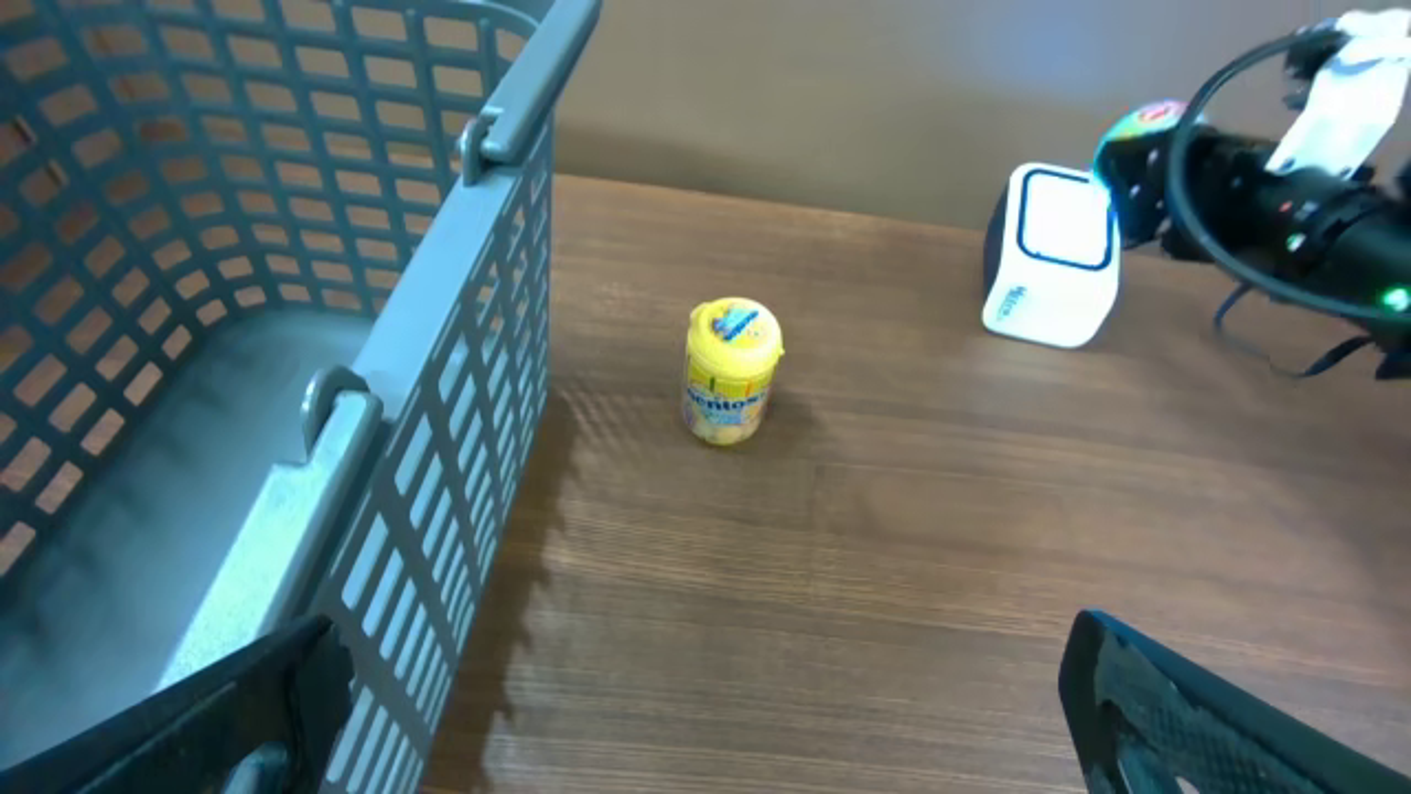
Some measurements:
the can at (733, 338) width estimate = 0.052 metres
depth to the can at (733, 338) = 0.421 metres
